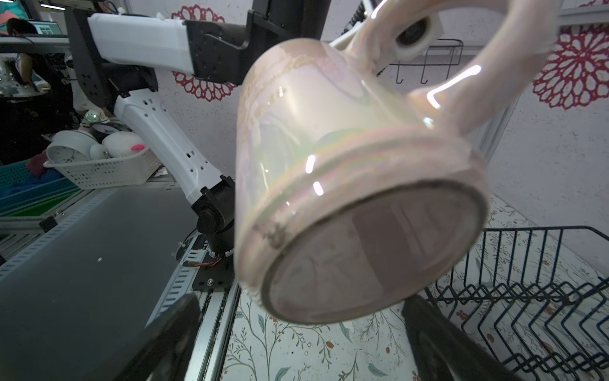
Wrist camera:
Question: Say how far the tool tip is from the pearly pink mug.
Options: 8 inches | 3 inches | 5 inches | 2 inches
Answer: 3 inches

